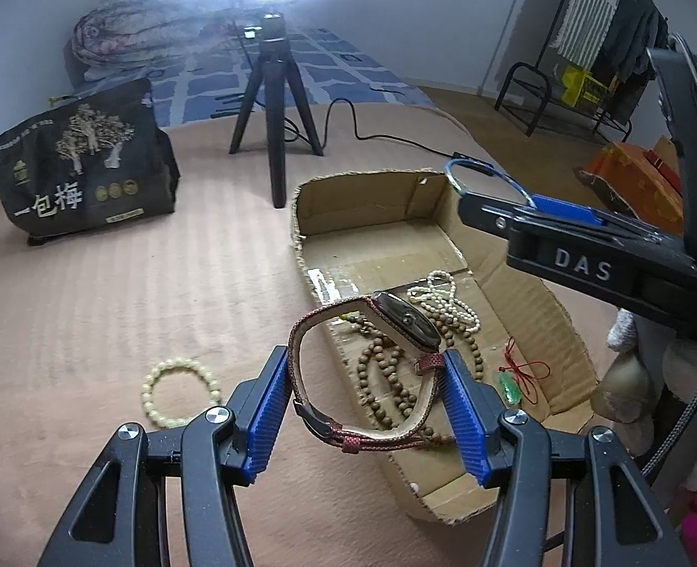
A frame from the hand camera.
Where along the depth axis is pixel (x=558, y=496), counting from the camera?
The camera is 0.176m from pixel (x=558, y=496).
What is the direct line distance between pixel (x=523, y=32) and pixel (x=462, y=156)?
Looks like 1.953m.
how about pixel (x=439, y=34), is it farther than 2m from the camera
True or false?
False.
